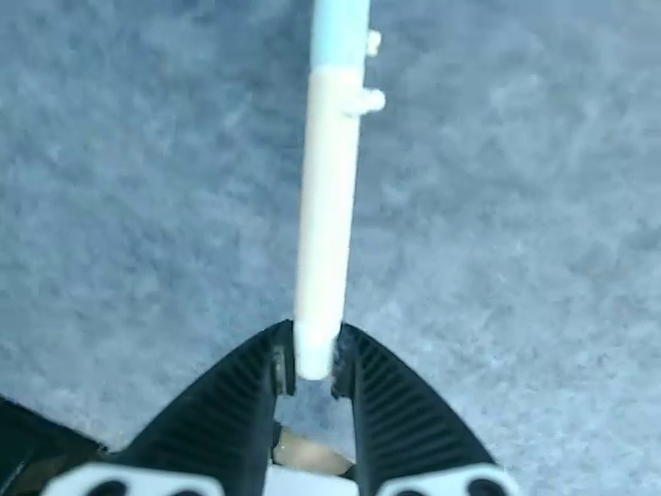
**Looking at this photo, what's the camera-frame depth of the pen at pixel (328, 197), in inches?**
4 in

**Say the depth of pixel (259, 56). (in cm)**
13 cm

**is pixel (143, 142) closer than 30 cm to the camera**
yes

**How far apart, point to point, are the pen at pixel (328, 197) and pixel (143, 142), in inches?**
3 in

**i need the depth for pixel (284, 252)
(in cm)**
15 cm

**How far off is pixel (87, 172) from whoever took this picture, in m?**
0.14 m

